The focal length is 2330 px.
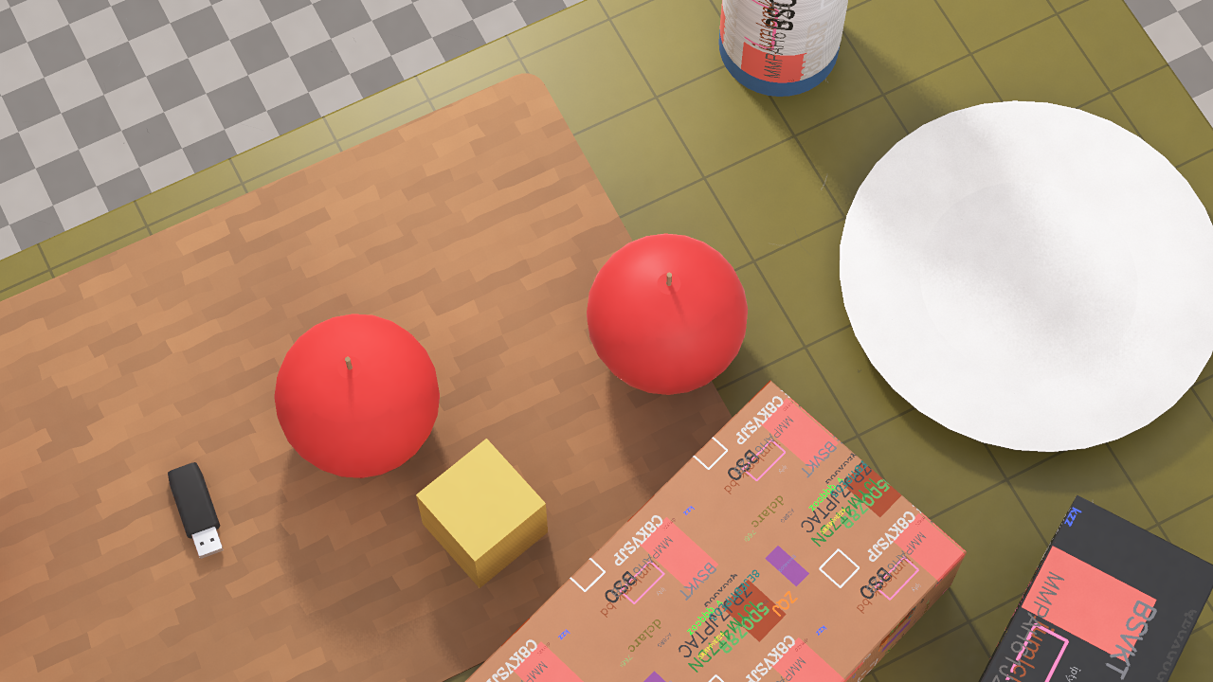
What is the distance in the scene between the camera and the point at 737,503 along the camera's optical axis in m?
1.09

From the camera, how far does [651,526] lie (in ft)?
3.56

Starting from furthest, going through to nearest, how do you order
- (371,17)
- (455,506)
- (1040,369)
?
(371,17) → (1040,369) → (455,506)

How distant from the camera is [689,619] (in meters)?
1.07

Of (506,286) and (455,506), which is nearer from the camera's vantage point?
(455,506)

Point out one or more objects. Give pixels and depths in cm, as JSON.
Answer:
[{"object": "plug", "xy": [195, 508], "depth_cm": 113.8}]

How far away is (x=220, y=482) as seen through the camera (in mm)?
1152

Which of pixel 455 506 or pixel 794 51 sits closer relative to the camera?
pixel 455 506

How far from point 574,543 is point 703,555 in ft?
0.28

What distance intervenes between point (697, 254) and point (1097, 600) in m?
0.25

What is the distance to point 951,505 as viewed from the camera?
114.9 cm

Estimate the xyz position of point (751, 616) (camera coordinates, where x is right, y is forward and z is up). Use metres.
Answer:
(0.066, 1.069, -0.127)

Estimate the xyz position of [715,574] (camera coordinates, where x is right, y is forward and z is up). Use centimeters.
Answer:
(5.0, 107.7, -10.8)

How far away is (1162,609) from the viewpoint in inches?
41.62

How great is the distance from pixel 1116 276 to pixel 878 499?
0.655 feet

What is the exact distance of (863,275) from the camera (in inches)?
46.60

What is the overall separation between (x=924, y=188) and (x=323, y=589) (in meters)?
0.37

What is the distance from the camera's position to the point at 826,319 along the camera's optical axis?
118.8 centimetres
